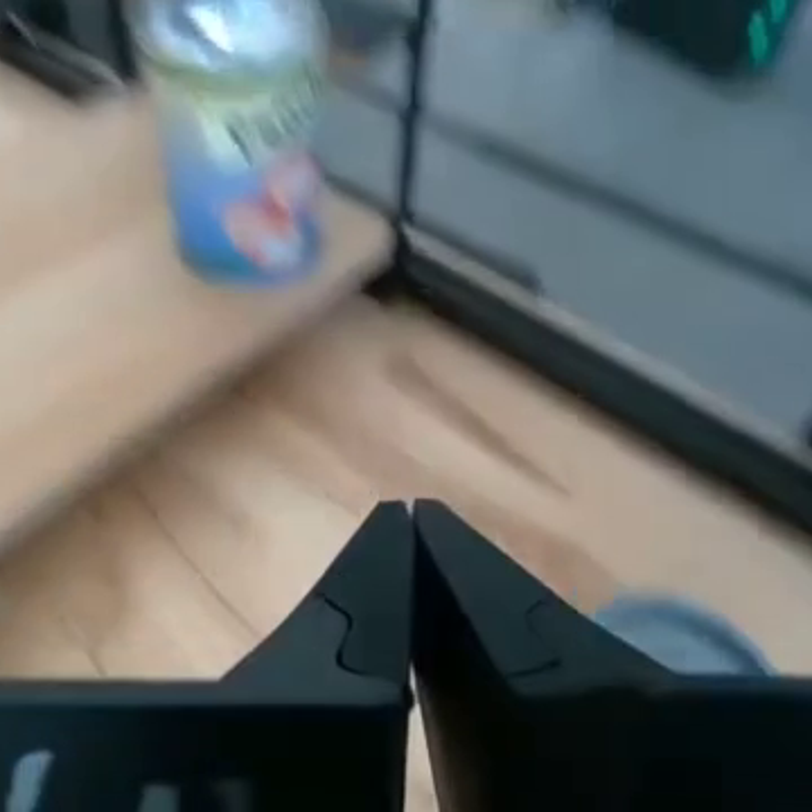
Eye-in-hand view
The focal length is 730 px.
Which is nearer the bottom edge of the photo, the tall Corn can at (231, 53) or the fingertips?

The fingertips.

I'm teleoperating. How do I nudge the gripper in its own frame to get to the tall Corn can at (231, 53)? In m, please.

0.046 metres left, 0.084 metres up, 0.183 metres forward.

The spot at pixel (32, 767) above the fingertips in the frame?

No.

